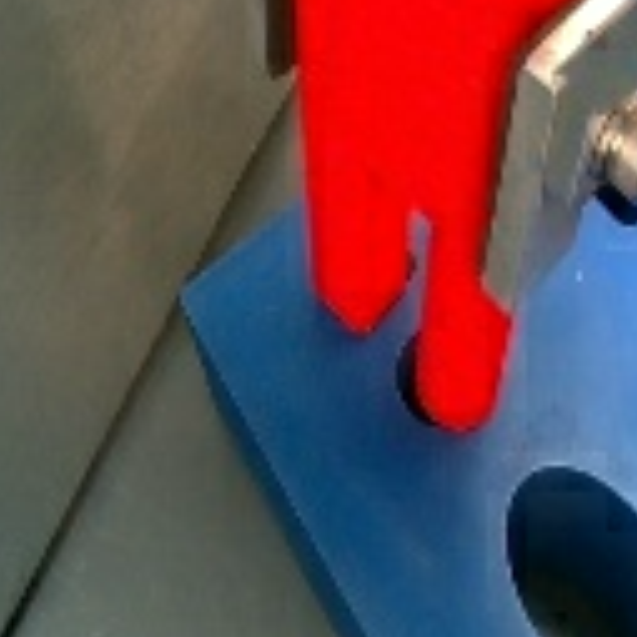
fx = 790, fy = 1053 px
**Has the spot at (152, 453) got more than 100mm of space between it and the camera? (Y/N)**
Y

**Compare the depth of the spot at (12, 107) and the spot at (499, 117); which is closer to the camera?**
spot at (499, 117)

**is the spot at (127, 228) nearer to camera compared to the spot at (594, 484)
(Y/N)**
N

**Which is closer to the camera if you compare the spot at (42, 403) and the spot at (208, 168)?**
spot at (42, 403)

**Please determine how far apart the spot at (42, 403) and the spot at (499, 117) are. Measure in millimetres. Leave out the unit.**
162

